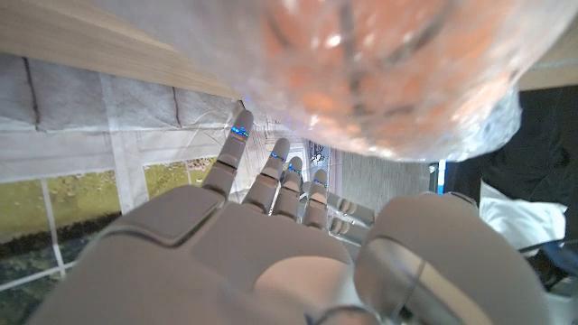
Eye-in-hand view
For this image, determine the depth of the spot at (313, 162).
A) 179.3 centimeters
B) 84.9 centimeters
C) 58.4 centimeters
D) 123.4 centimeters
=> B) 84.9 centimeters
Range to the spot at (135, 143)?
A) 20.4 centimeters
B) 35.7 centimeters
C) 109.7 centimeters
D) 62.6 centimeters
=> B) 35.7 centimeters
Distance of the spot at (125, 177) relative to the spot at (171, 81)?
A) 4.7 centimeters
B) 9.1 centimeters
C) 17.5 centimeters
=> C) 17.5 centimeters
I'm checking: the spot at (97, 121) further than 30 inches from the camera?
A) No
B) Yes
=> A) No
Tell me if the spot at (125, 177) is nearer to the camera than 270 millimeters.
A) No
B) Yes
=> A) No
